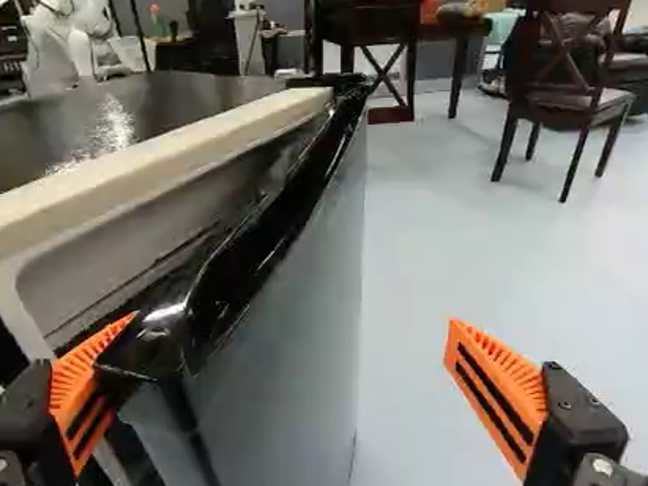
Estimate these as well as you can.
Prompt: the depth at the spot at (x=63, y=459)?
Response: Approximately 11.1 cm

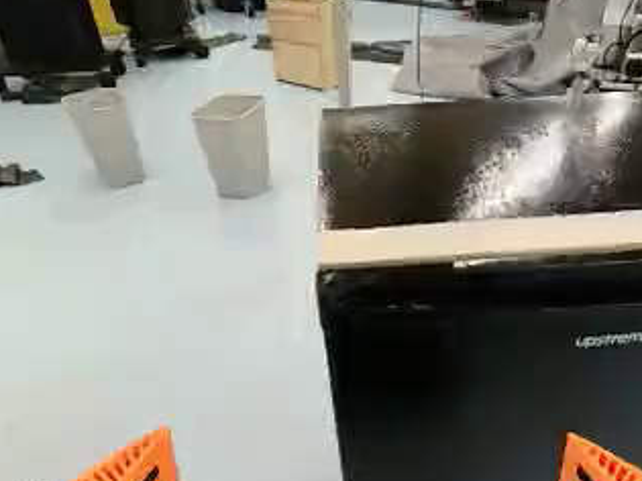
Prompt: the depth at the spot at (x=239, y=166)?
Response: Approximately 227.8 cm

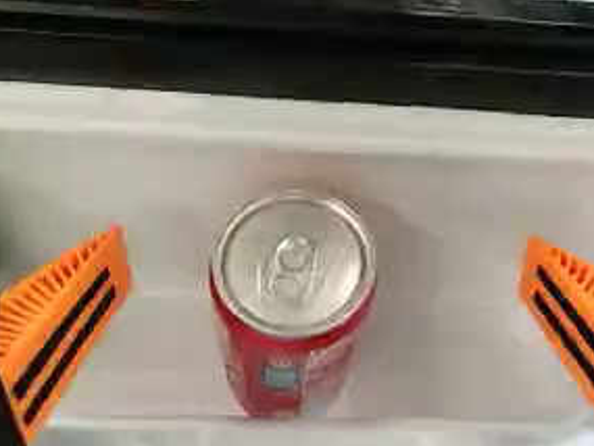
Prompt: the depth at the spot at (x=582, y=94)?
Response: Approximately 14.5 cm

